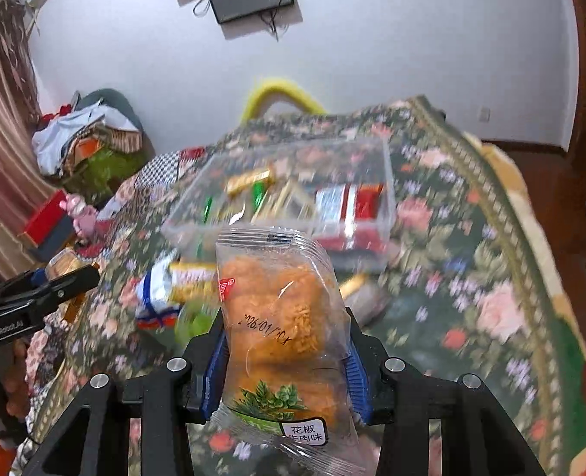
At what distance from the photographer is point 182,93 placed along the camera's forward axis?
4.295ft

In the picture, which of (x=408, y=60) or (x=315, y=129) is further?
(x=408, y=60)

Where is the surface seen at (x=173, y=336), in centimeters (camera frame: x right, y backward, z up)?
(-13.2, -25.9, -10.9)

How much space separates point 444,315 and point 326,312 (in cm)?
16.9

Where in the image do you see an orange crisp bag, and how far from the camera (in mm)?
[282, 330], 80 mm

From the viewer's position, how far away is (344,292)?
0.690ft

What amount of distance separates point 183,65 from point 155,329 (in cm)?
149.0

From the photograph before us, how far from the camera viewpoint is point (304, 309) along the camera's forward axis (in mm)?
87

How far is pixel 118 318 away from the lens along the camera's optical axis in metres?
0.31

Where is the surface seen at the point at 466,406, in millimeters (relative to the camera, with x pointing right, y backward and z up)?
(49, -51, -45)

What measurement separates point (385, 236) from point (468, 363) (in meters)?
0.13

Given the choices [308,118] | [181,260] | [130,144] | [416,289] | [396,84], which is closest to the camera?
[416,289]

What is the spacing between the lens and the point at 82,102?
1.22 meters

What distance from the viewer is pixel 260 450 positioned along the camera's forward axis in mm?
150

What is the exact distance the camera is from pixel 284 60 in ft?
3.84

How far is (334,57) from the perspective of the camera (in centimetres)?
113.3

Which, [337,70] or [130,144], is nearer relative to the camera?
[337,70]

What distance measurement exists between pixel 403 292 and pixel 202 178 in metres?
0.29
